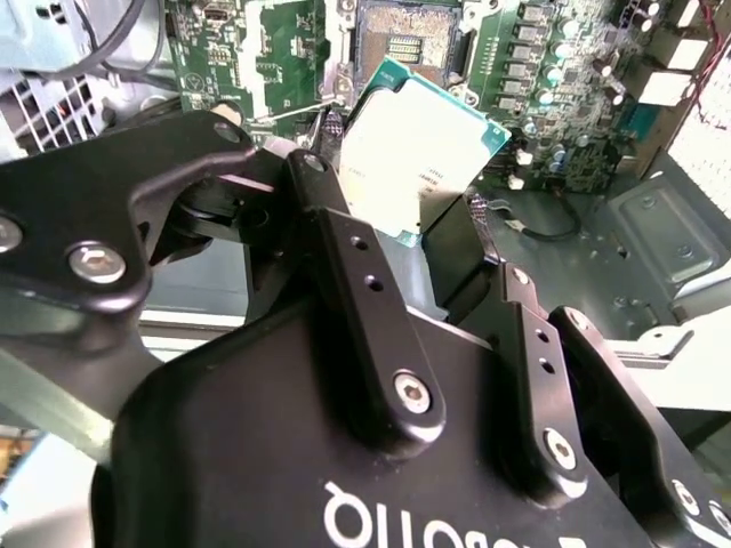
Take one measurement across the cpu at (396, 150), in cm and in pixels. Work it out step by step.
Real span ≈ 4.5 cm
Endpoints: (348, 120), (463, 192)
Apparent span = √((463 - 348)² + (192 - 120)²) = 136 px
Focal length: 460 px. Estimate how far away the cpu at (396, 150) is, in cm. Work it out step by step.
Depth = focal length · real span / apparent span = 460 · 4.5 / 136 = 15.2 cm
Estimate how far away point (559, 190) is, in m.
0.325
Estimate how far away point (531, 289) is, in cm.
12.6
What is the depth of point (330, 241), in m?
0.089
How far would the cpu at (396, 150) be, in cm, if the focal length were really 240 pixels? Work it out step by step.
Depth = focal length · real span / apparent span = 240 · 4.5 / 136 = 7.9 cm
